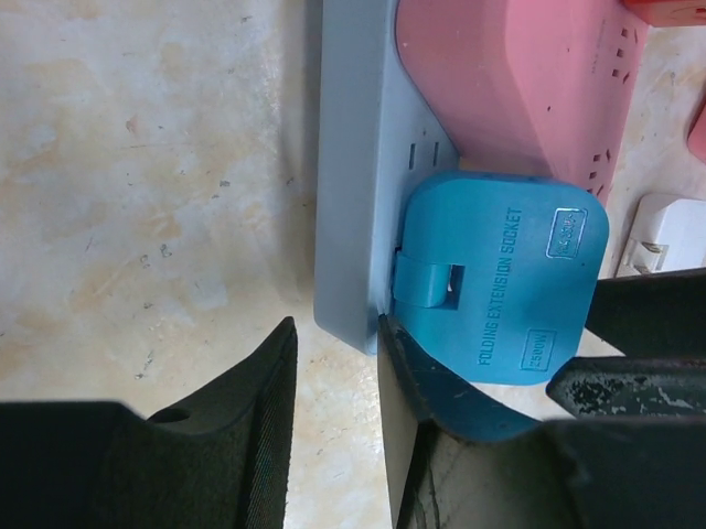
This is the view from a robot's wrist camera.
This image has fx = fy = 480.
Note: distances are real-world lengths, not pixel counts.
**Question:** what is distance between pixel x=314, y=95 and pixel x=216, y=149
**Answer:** around 1.5 inches

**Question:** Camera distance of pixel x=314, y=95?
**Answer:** around 6.2 inches

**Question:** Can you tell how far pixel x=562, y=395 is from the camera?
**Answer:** around 5.0 inches

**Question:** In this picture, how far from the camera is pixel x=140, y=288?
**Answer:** around 5.9 inches

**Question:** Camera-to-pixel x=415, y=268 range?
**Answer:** around 5.6 inches

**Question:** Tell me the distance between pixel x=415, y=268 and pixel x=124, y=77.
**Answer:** around 3.9 inches

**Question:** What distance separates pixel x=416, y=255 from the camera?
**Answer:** around 5.5 inches

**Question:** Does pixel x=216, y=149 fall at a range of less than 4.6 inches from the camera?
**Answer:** no

